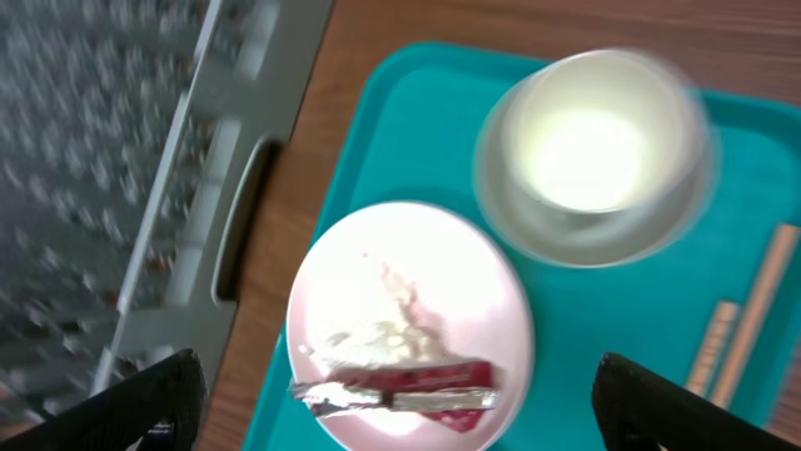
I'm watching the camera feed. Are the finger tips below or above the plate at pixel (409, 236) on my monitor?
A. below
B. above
A
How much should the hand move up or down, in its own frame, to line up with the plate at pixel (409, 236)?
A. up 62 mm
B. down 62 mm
B
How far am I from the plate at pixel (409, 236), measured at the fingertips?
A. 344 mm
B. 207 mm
B
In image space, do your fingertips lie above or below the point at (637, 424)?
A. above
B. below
A
